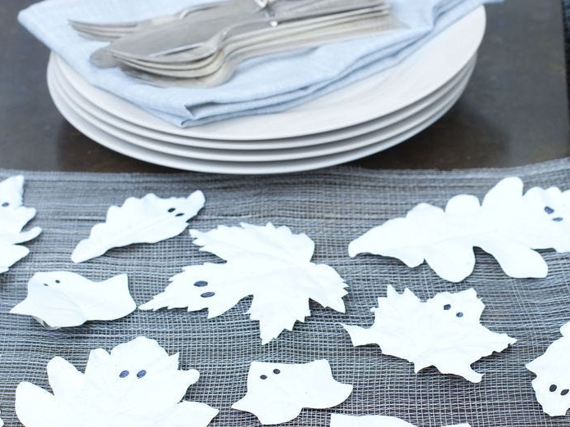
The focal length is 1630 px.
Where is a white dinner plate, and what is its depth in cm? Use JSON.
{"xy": [276, 132], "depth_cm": 93.2}
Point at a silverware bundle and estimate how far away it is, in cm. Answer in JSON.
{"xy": [249, 24], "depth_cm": 99.1}
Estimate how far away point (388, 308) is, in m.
0.848
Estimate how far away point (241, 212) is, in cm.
92.4
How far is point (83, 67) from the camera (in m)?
0.968
